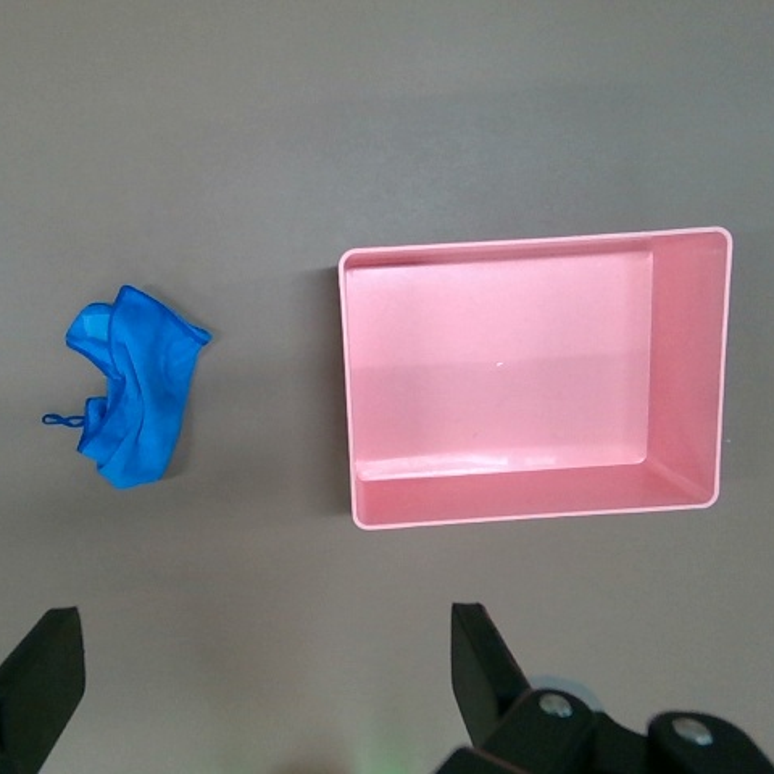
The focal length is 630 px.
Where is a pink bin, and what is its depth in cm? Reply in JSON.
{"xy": [536, 378], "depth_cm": 61.6}
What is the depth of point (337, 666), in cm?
68.0
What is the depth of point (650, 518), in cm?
64.6
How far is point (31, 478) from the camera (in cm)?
64.4
